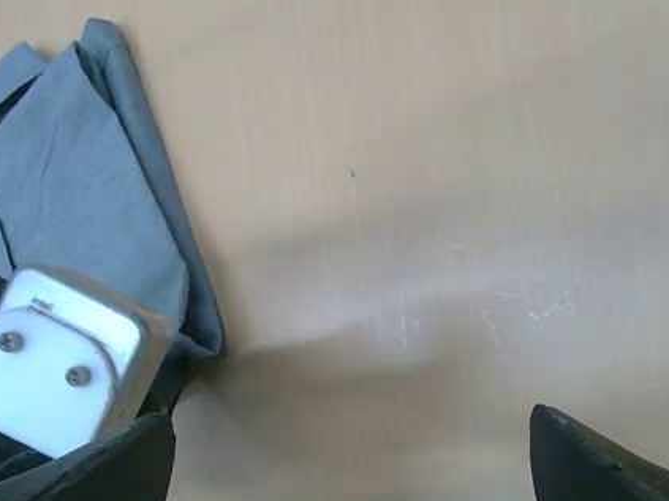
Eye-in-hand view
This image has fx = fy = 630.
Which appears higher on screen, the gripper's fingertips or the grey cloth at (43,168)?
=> the grey cloth at (43,168)
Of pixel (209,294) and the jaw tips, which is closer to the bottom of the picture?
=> the jaw tips
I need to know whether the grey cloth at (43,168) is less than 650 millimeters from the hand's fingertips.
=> yes
